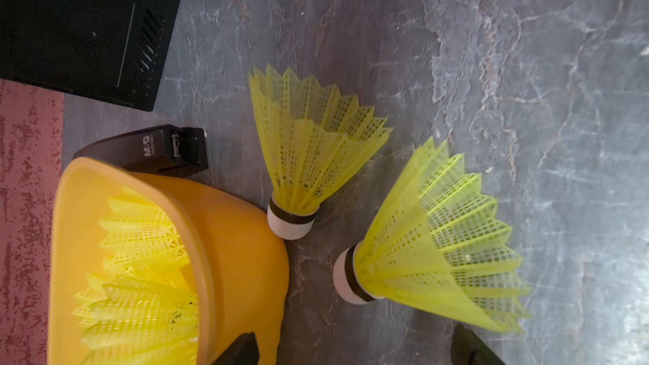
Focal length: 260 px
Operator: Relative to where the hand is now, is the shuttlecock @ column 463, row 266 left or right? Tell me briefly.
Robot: Right, I think.
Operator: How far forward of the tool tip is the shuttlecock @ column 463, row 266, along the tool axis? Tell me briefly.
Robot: The shuttlecock @ column 463, row 266: 2.7 centimeters.
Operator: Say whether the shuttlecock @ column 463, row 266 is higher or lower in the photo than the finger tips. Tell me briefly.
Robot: In the photo, the shuttlecock @ column 463, row 266 appears higher than the finger tips.
